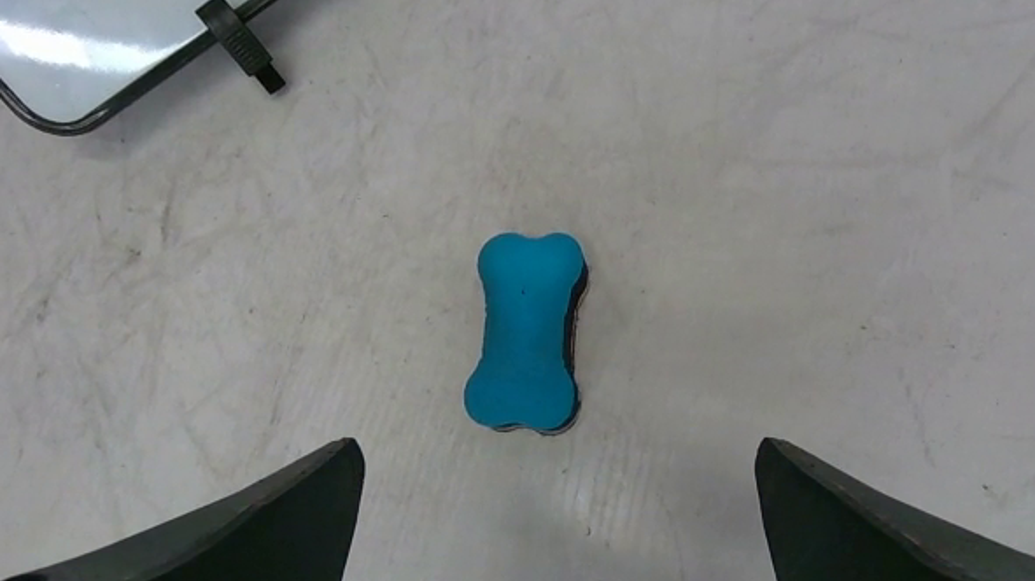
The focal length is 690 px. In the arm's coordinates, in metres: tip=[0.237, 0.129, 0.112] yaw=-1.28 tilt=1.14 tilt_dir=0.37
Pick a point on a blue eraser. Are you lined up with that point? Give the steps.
Blue eraser: pixel (535, 275)
Going straight down, the gripper lands at: (607, 497)
Offset right in the image ≈ -0.022 m
Offset up in the image ≈ 0.077 m
Image right, in the arm's axes = (cos(yaw), sin(yaw)) = (cos(-1.28), sin(-1.28)) = (0.287, -0.958)
Image up, in the arm's axes = (-sin(yaw), cos(yaw)) = (0.958, 0.287)
Move = offset right × image right + offset up × image up = -0.022 × (0.287, -0.958) + 0.077 × (0.958, 0.287) = (0.067, 0.043) m
Target = tip + move = (0.237, 0.129) + (0.067, 0.043) = (0.304, 0.172) m
Length of the move = √(0.067² + 0.043²) = 0.080 m
Lined up (within 0.02 m)? 0.080 ≥ 0.02, so no
